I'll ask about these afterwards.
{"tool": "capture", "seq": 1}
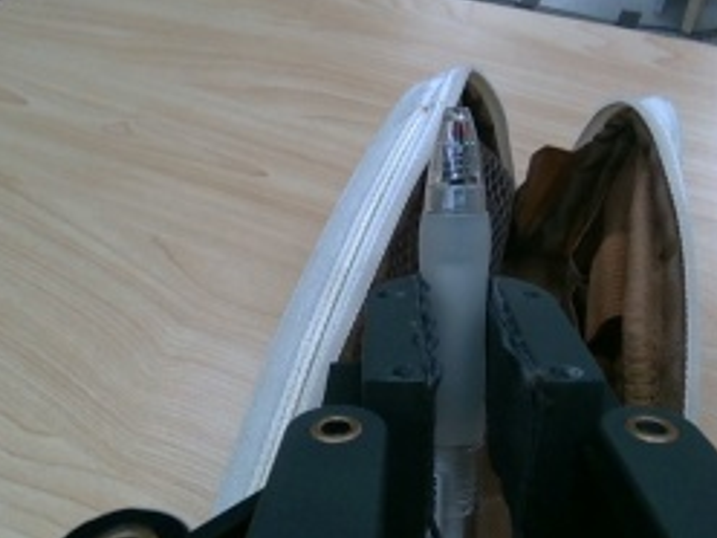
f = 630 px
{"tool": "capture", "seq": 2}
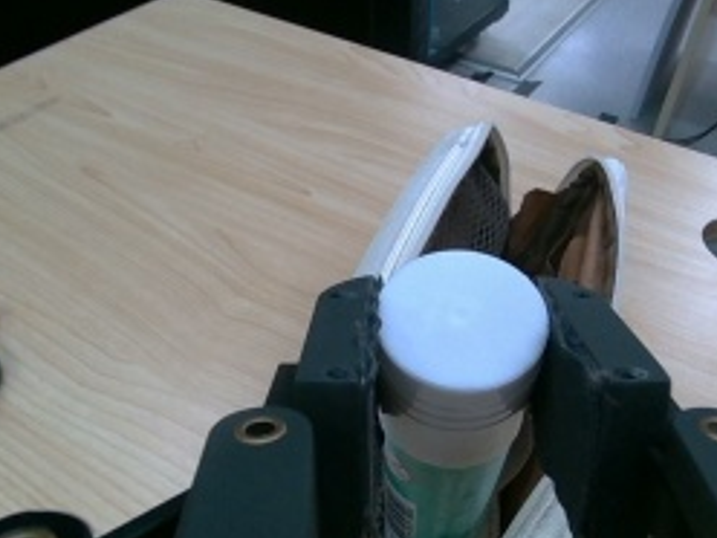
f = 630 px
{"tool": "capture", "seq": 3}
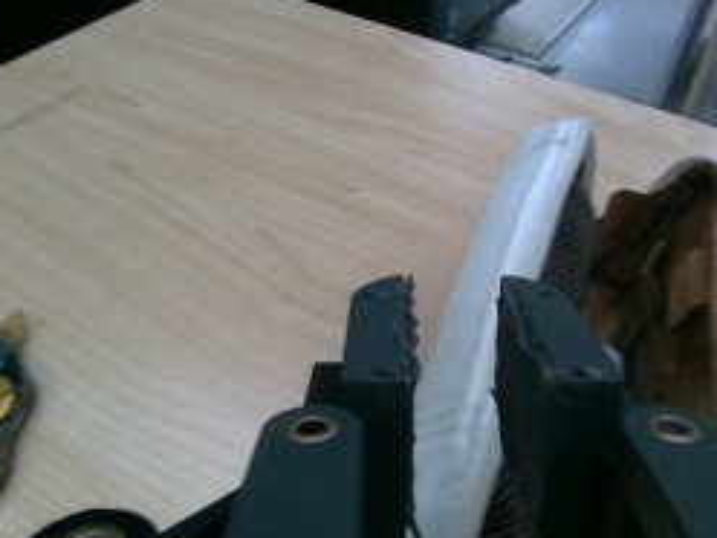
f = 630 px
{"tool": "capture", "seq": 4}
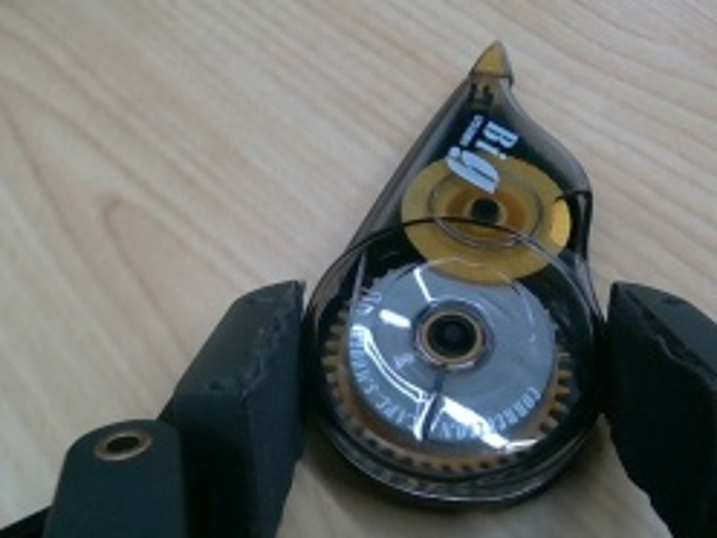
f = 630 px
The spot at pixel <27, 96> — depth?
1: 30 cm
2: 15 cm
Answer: 2
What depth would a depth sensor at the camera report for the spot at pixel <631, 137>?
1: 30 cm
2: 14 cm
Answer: 2
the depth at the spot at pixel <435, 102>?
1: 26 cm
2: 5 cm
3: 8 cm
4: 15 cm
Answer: 4
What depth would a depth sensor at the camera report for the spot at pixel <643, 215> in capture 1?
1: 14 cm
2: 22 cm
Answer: 1
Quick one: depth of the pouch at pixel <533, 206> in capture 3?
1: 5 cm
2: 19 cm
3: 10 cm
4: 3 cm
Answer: 2
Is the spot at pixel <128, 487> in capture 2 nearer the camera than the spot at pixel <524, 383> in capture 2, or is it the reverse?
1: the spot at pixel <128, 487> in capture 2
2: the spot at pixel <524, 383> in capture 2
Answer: 2
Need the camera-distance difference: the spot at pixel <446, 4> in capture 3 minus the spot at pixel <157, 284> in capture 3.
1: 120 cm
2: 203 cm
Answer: 1
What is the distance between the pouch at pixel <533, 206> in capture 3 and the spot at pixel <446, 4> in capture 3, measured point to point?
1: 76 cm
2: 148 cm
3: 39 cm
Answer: 2
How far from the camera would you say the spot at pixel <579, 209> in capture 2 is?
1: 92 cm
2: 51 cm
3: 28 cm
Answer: 3
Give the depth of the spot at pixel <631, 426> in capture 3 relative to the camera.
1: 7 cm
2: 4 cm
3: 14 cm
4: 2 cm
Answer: 1
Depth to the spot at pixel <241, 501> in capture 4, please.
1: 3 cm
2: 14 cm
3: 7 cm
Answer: 3
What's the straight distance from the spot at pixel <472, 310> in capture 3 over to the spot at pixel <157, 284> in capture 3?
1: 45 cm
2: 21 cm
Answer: 2
